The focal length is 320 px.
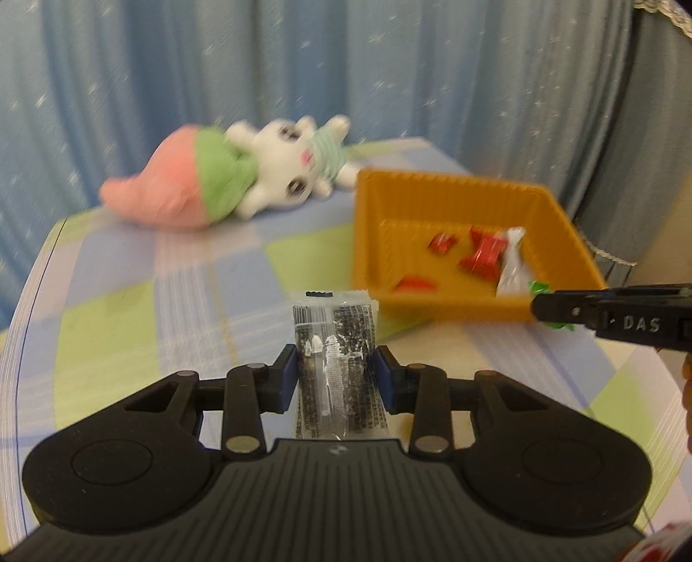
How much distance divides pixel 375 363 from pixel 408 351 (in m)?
0.17

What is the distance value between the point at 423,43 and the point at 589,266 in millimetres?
629

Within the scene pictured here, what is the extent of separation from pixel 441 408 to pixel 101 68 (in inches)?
25.96

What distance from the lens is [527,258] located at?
0.38 m

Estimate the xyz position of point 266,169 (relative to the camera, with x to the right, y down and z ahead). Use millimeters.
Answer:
(-92, -136, 397)

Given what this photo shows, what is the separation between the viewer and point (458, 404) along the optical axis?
0.297ft

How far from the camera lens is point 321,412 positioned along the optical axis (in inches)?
5.36

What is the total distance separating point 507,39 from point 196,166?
0.77 meters

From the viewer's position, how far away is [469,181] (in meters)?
0.38

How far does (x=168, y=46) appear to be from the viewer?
1.428 feet

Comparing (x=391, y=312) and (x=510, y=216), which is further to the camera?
(x=510, y=216)

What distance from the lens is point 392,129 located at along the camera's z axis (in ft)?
2.14

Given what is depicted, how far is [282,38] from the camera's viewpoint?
456mm

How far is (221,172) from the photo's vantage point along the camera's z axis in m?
0.36

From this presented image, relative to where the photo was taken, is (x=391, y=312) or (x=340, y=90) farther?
(x=340, y=90)

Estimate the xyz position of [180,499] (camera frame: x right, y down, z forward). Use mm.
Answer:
(-27, 39, 41)

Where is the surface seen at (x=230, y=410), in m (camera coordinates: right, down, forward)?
(-0.027, 0.034, 0.074)

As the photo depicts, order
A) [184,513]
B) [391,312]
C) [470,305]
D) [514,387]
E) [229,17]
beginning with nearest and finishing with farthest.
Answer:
[184,513]
[514,387]
[470,305]
[391,312]
[229,17]

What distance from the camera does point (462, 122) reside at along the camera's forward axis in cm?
78.7

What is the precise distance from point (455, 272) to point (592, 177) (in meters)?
1.12

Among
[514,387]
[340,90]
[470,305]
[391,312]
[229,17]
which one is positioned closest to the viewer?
[514,387]

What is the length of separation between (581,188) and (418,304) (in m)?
1.22

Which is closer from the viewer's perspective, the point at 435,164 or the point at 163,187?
the point at 163,187
